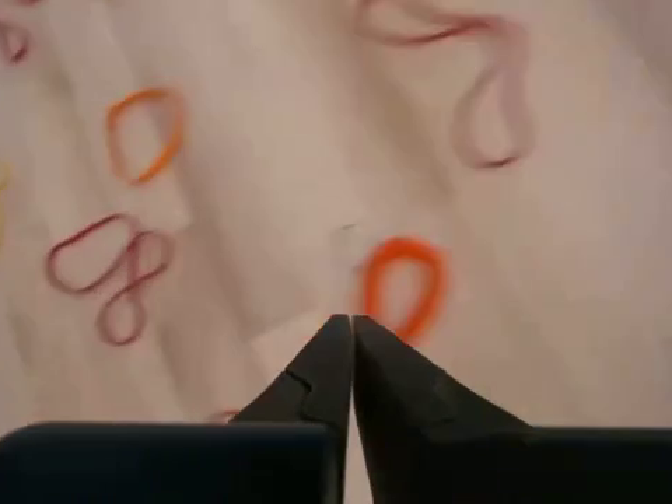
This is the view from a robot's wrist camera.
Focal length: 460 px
The distance between the camera and the spot at (286, 37) comes out to twenty-eight centimetres.
Measured in 3D, the distance from the spot at (24, 396) to the spot at (224, 328) is fourteen centimetres.
The estimated depth of the spot at (296, 97) from the camera is twenty-seven centimetres.
